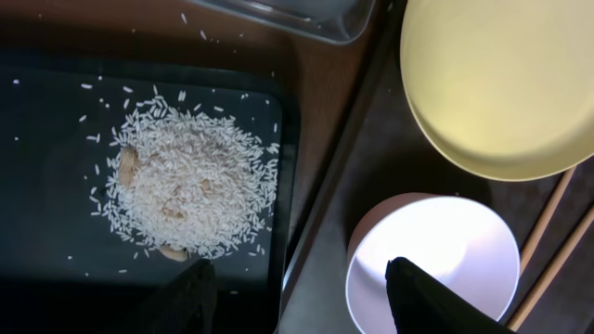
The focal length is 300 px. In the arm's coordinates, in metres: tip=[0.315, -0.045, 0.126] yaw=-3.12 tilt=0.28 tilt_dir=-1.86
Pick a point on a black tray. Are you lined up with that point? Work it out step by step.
Black tray: pixel (50, 231)
Spot straight below the gripper: (282, 178)
Error right in the image ≈ -0.173 m
Error up in the image ≈ -0.039 m
Image right, in the arm's axes = (cos(yaw), sin(yaw)) = (cos(-3.12), sin(-3.12)) = (-1.000, -0.022)
Image up, in the arm's axes = (-sin(yaw), cos(yaw)) = (0.022, -1.000)
Move = error right · image right + error up · image up = -0.173 · (-1.000, -0.022) + (-0.039) · (0.022, -1.000) = (0.172, 0.043) m
Target = tip + move = (0.315, -0.045) + (0.172, 0.043) = (0.487, -0.002) m
Distance to move = √(0.172² + 0.043²) = 0.177 m
Lined up (within 0.02 m)? 0.177 ≥ 0.02, so no
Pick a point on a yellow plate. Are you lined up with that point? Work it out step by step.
Yellow plate: pixel (497, 55)
Spot straight below the gripper: (282, 178)
Error right in the image ≈ 0.155 m
Error up in the image ≈ 0.092 m
Image right, in the arm's axes = (cos(yaw), sin(yaw)) = (cos(-3.12), sin(-3.12)) = (-1.000, -0.022)
Image up, in the arm's axes = (-sin(yaw), cos(yaw)) = (0.022, -1.000)
Move = error right · image right + error up · image up = 0.155 · (-1.000, -0.022) + 0.092 · (0.022, -1.000) = (-0.153, -0.095) m
Target = tip + move = (0.315, -0.045) + (-0.153, -0.095) = (0.162, -0.140) m
Distance to move = √((-0.153)² + (-0.095)²) = 0.180 m
Lined up (within 0.02 m)? 0.180 ≥ 0.02, so no
